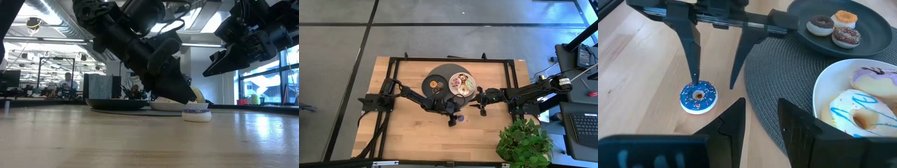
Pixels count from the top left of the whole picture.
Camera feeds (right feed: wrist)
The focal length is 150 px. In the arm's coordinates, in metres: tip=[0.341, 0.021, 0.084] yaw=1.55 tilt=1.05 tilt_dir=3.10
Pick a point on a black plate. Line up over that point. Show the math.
Black plate: at (874, 28)
Going straight down, the gripper lands at: (753, 148)
Gap right in the picture ≈ 0.238 m
Gap up in the picture ≈ 0.215 m
Picture right, in the arm's axes = (cos(yaw), sin(yaw)) = (cos(1.55), sin(1.55)) = (0.021, 1.000)
Picture up, in the arm's axes = (-sin(yaw), cos(yaw)) = (-1.000, 0.021)
Move = gap right × picture right + gap up × picture up = 0.238 × (0.021, 1.000) + 0.215 × (-1.000, 0.021) = (-0.210, 0.243) m
Goal = tip + move = (0.341, 0.021) + (-0.210, 0.243) = (0.131, 0.264) m
Distance to move = √((-0.210)² + 0.243²) = 0.321 m
Lined up to begin with (within 0.02 m)? 0.321 ≥ 0.02, so no
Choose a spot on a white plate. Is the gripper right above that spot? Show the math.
White plate: at (818, 98)
Going straight down, the gripper lands at: (753, 148)
Gap right in the picture ≈ 0.090 m
Gap up in the picture ≈ 0.062 m
Picture right, in the arm's axes = (cos(yaw), sin(yaw)) = (cos(1.55), sin(1.55)) = (0.021, 1.000)
Picture up, in the arm's axes = (-sin(yaw), cos(yaw)) = (-1.000, 0.021)
Move = gap right × picture right + gap up × picture up = 0.090 × (0.021, 1.000) + 0.062 × (-1.000, 0.021) = (-0.060, 0.091) m
Goal = tip + move = (0.341, 0.021) + (-0.060, 0.091) = (0.281, 0.112) m
Distance to move = √((-0.060)² + 0.091²) = 0.109 m
Lined up (within 0.02 m)? 0.109 ≥ 0.02, so no
